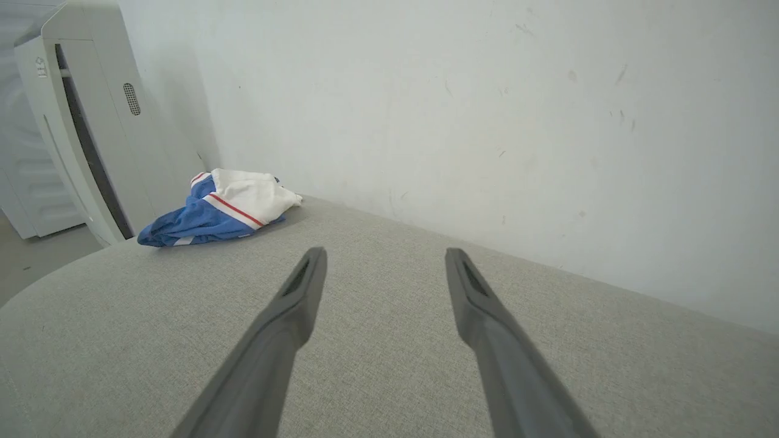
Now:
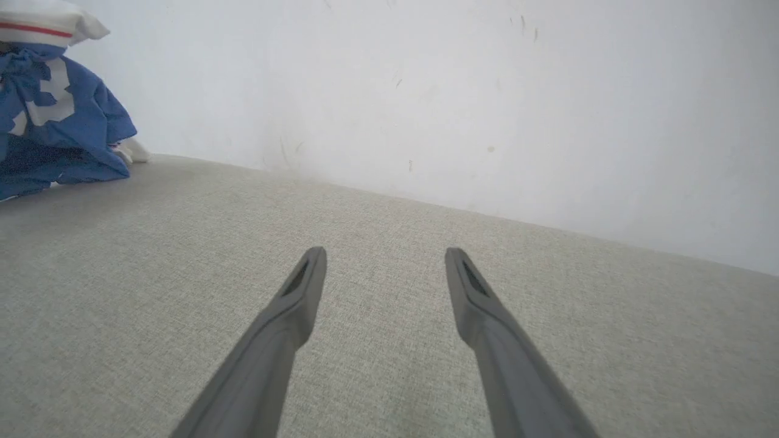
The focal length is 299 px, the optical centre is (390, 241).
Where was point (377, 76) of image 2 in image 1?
[482, 149]
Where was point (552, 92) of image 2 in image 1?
[643, 173]
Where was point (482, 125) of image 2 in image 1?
[575, 194]
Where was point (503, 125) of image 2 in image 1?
[594, 196]
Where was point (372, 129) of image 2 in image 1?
[471, 189]
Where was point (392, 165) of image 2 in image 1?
[487, 219]
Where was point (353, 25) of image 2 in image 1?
[466, 109]
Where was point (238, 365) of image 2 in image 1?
on the gripper
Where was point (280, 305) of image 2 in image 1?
on the gripper
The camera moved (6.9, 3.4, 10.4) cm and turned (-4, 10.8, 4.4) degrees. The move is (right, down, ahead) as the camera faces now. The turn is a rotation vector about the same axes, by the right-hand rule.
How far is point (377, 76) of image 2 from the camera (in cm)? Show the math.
In image 1: (482, 149)
Lens distortion: small
With the camera's turn undone = (482, 149) rotated by (4, -10.8, -4.4) degrees = (417, 125)
Shift in y = 125 − 76 = 49 px
Pixels from centre = 125 − 241 = -116 px
Depth = (focal length × move down − pixels from centre × move ahead) ÷ shift = (299 × 3.4 − (-116) × 10.4) ÷ 49 = (1016.6 − (-1206.4)) ÷ 49 = 2223 ÷ 49 = 45.4 cm
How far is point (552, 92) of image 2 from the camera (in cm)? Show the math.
In image 1: (643, 173)
Lens distortion: small
With the camera's turn undone = (643, 173) rotated by (4, -10.8, -4.4) degrees = (557, 145)
Shift in y = 145 − 92 = 53 px
Pixels from centre = 145 − 241 = -96 px
Depth = (focal length × move down − pixels from centre × move ahead) ÷ shift = (299 × 3.4 − (-96) × 10.4) ÷ 53 = (1016.6 − (-998.4)) ÷ 53 = 2015 ÷ 53 = 38.0 cm
